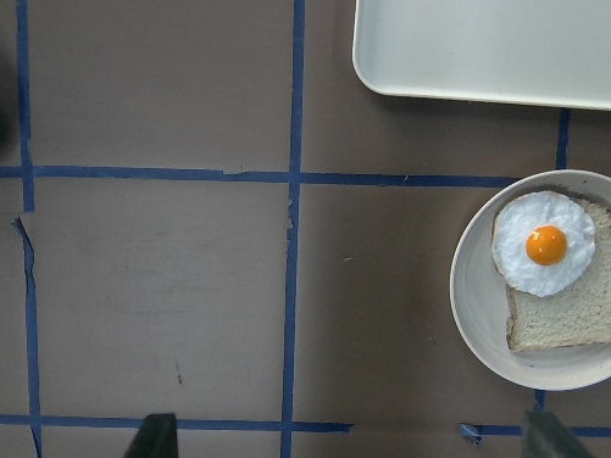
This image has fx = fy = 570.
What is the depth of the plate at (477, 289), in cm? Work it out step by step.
Actual span ~ 20.0 cm
Edges: (561, 171), (561, 389)
Apparent span = 389 - 171 = 218 px
Depth = focal length * actual span / apparent span = 570 * 20.0 / 218 = 52.3 cm
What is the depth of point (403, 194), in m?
0.52
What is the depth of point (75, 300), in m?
0.53
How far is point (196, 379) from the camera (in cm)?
53.7
